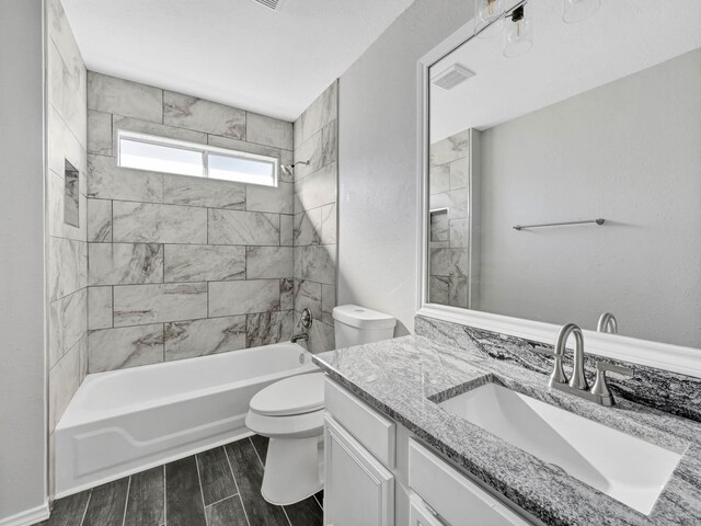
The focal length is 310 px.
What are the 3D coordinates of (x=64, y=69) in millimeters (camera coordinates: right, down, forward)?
(-1613, -1088, 1743)

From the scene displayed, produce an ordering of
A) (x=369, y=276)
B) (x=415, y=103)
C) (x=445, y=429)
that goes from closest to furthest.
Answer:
(x=445, y=429)
(x=415, y=103)
(x=369, y=276)

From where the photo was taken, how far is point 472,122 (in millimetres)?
1334

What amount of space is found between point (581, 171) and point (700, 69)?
12.5 inches

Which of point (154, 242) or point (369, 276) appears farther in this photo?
point (154, 242)

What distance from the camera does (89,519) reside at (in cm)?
146

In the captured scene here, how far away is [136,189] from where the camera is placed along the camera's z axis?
2.43 m

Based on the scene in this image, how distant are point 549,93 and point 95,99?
9.55 feet

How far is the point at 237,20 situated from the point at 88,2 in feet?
2.54

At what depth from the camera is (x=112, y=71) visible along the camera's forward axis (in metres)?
2.27

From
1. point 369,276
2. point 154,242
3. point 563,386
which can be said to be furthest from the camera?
point 154,242

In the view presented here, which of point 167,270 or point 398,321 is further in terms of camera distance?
point 167,270

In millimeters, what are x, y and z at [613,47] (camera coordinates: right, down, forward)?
(778, -636, 915)

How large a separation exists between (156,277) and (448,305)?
2295 millimetres

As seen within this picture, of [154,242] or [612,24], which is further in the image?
[154,242]

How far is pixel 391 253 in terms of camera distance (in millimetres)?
1792

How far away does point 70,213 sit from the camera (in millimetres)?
1924

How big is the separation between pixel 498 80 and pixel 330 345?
196cm

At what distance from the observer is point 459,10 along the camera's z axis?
137cm

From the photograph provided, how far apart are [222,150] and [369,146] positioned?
1.51 meters

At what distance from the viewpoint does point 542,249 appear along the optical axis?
1091mm

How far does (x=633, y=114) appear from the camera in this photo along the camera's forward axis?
868 mm

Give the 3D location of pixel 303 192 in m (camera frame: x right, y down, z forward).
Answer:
(-0.44, -0.66, 2.90)
